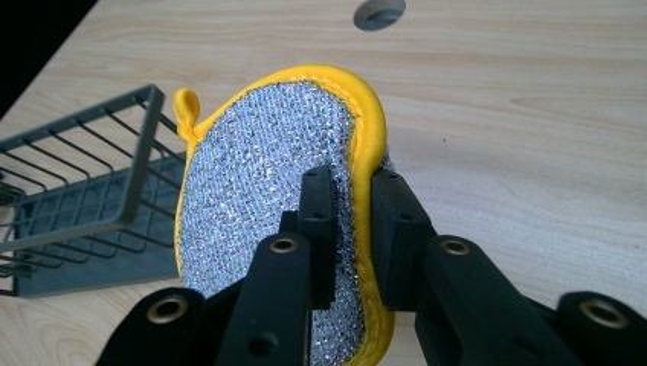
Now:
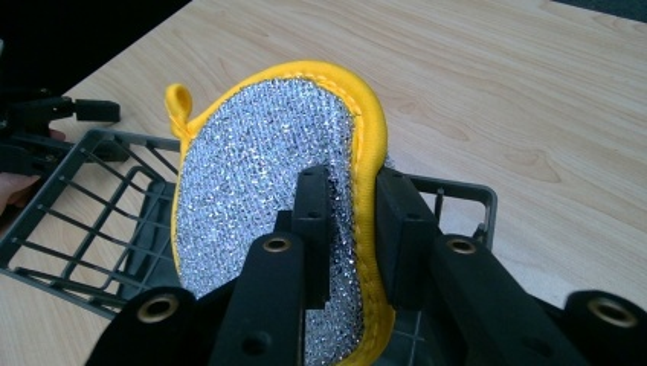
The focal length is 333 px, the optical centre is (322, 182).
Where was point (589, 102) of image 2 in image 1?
[318, 23]
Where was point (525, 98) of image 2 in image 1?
[280, 37]
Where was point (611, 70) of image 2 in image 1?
out of view
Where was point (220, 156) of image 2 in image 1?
moved
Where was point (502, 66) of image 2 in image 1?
[266, 21]
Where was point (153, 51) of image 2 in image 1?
[21, 114]
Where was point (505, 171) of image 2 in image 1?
hidden
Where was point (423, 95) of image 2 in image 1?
[217, 63]
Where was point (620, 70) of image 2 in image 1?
out of view
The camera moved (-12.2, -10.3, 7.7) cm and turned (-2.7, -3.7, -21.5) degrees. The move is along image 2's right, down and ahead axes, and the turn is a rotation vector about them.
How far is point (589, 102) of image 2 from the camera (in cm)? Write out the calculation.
Match in image 1: (318, 23)
Lens distortion: small
With the camera's turn undone = (318, 23) rotated by (2.7, 3.7, 21.5) degrees = (403, 16)
Disparity in x = 403 - 589 = -186 px
Pixels from centre = 403 - 322 = 81 px
Depth = (focal length * move right - pixels from centre * move ahead) / disparity = (333 * (-12.2) - 81 * 7.7) / (-186) = (-4062.6 - 623.7) / (-186) = -4686.3 / (-186) = 25.2 cm
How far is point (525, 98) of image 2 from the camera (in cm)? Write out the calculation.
Match in image 1: (280, 37)
Lens distortion: small
With the camera's turn undone = (280, 37) rotated by (2.7, 3.7, 21.5) degrees = (361, 17)
Disparity in x = 361 - 525 = -164 px
Pixels from centre = 361 - 322 = 39 px
Depth = (focal length * move right - pixels from centre * move ahead) / disparity = (333 * (-12.2) - 39 * 7.7) / (-164) = (-4062.6 - 300.3) / (-164) = -4362.9 / (-164) = 26.6 cm
